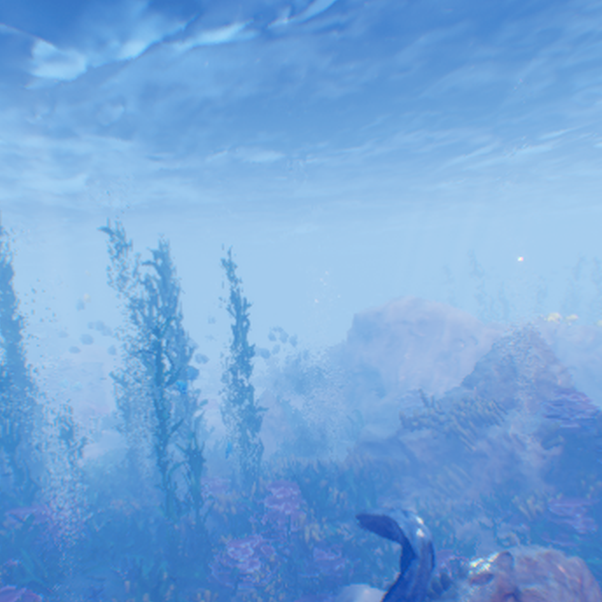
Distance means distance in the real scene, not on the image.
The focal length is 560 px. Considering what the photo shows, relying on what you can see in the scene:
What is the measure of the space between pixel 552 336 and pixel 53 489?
20538mm

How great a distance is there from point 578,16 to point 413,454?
12201mm

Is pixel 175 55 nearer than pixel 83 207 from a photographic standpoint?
Yes

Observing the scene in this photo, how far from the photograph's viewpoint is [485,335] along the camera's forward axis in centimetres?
2409

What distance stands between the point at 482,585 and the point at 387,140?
21.9 m

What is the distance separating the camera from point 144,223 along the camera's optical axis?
43994mm

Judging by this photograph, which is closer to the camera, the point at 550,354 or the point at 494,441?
the point at 494,441

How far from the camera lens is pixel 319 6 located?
14.0 meters

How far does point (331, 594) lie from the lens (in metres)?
11.1

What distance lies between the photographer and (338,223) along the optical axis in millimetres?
54255

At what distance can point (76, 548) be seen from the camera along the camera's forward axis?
12.1 metres

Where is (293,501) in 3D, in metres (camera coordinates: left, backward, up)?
(0.21, -13.22, -4.97)

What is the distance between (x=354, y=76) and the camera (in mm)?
18492

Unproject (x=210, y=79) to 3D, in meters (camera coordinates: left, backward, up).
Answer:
(2.75, -17.60, 6.43)

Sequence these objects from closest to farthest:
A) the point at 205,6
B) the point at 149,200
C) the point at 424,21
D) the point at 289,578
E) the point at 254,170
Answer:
the point at 289,578 → the point at 205,6 → the point at 424,21 → the point at 254,170 → the point at 149,200

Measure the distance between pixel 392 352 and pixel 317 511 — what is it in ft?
40.8

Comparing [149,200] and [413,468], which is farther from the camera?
[149,200]

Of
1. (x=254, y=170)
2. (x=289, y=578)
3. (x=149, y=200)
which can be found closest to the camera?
(x=289, y=578)

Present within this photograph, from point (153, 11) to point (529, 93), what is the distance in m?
14.3

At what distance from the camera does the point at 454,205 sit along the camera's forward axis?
161ft

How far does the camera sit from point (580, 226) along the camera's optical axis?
80292mm

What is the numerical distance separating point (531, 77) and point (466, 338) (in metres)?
9.80

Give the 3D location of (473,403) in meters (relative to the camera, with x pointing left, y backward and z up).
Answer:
(-4.44, -14.62, -2.75)
